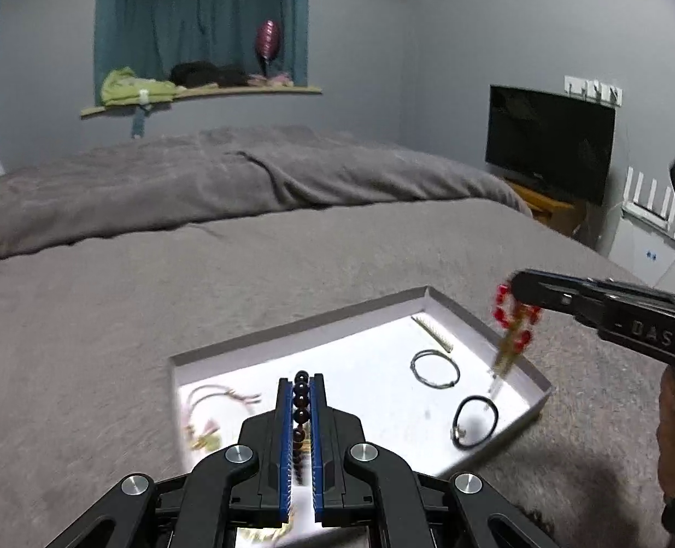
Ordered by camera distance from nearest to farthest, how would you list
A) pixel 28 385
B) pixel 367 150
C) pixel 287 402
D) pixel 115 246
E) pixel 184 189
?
pixel 287 402, pixel 28 385, pixel 115 246, pixel 184 189, pixel 367 150

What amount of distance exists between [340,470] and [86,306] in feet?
1.51

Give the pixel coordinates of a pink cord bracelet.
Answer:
[215,398]

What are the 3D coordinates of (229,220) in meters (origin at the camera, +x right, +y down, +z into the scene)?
(-0.218, -0.113, 0.659)

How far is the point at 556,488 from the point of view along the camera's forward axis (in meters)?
0.18

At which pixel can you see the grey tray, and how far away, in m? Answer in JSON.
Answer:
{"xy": [303, 329], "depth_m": 0.321}

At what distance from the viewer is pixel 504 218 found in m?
0.77

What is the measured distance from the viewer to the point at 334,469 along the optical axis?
7.1 cm

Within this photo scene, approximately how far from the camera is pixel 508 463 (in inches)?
8.24

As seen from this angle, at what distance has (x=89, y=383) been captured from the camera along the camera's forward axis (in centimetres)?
25.7

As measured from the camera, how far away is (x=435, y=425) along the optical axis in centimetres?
25.0

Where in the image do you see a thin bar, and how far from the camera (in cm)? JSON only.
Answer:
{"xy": [432, 334], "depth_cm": 35.3}

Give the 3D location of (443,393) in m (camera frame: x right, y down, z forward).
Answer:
(0.098, 0.105, 0.280)

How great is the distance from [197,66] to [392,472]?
2.43 meters

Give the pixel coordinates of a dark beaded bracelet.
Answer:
[301,401]

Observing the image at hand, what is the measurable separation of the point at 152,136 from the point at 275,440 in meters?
1.29

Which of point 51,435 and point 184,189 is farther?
point 184,189

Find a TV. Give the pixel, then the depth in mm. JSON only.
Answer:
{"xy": [551, 141], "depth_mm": 1219}

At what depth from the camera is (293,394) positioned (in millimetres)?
112

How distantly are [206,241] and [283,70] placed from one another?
2231mm

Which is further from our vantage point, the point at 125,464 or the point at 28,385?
the point at 28,385

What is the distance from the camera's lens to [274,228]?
0.62 metres
